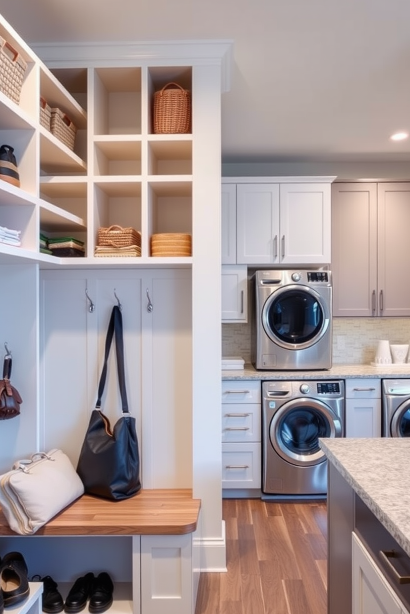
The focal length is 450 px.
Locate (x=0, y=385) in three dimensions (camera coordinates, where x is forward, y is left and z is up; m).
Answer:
(1.88, 0.86, -0.33)

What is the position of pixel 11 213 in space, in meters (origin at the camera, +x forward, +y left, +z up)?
(1.82, 0.77, 0.37)

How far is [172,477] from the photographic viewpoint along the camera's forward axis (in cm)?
228

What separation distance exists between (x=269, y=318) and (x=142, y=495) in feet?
5.39

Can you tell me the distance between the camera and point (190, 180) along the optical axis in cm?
221

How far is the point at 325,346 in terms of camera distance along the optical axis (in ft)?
11.0

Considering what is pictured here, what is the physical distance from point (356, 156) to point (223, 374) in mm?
2181

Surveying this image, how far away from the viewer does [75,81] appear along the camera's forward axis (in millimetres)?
2385

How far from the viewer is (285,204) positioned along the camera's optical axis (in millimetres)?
3485

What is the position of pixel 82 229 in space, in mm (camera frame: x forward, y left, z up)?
(2398, 648, 408)

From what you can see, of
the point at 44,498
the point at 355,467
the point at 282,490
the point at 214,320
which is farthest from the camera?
the point at 282,490

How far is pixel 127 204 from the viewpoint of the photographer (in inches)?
97.4

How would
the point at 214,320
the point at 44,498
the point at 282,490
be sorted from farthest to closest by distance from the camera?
the point at 282,490 → the point at 214,320 → the point at 44,498

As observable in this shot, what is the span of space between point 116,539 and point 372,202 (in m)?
3.07

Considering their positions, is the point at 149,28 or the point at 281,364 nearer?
the point at 149,28

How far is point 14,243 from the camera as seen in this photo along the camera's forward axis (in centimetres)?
174

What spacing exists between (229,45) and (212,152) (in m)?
0.50

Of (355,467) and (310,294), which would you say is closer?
(355,467)

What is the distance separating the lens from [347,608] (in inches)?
52.7

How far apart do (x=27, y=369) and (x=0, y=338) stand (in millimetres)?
184

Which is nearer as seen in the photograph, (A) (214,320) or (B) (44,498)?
(B) (44,498)

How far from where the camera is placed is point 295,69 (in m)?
2.43

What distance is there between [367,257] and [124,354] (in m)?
2.29
